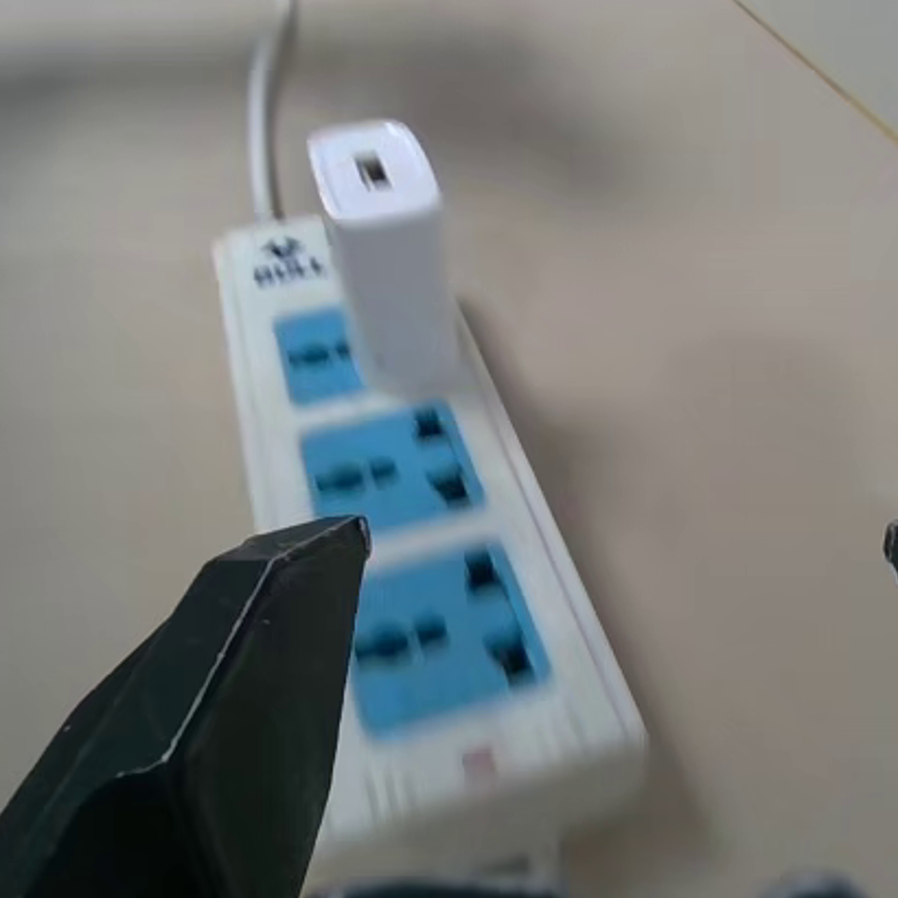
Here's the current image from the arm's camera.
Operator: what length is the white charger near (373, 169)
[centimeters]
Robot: 6.3 centimeters
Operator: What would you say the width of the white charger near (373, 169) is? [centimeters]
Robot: 2.3 centimeters
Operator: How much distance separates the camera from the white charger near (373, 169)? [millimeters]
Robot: 190 millimeters
